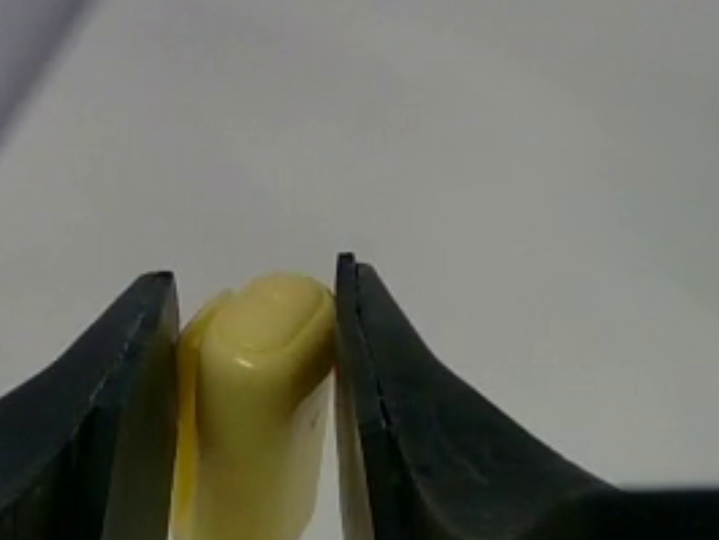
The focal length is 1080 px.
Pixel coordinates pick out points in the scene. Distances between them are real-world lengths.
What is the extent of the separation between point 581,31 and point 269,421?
356mm

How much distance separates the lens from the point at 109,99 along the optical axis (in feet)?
2.068

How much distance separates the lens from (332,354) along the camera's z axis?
5.46 inches

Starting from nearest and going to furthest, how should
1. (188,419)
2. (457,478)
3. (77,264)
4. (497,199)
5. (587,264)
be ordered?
(457,478)
(188,419)
(587,264)
(497,199)
(77,264)

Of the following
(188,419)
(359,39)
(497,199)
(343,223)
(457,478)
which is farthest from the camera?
(359,39)

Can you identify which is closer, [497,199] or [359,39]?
[497,199]

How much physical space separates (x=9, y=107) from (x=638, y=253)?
44.2cm

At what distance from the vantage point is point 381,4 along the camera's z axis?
529 mm

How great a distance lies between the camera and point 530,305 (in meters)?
0.419

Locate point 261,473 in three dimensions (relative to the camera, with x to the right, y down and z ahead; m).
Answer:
(-0.013, 0.026, 0.144)

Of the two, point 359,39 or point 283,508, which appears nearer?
point 283,508

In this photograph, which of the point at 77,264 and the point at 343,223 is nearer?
the point at 343,223

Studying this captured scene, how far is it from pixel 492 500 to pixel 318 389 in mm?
66

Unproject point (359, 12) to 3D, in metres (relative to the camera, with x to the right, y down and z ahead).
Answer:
(0.000, -0.131, 0.536)

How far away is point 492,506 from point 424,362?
0.118 feet

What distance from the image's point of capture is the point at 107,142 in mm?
615

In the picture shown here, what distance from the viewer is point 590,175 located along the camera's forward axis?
1.396 ft

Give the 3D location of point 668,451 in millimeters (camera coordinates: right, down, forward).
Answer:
(102, 59, 369)

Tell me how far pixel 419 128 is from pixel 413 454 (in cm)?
40.7

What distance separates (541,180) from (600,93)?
1.70 inches

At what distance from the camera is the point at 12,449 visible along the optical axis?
8.6 cm

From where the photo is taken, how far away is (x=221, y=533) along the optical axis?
150 mm

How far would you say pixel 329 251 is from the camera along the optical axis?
19.16 inches
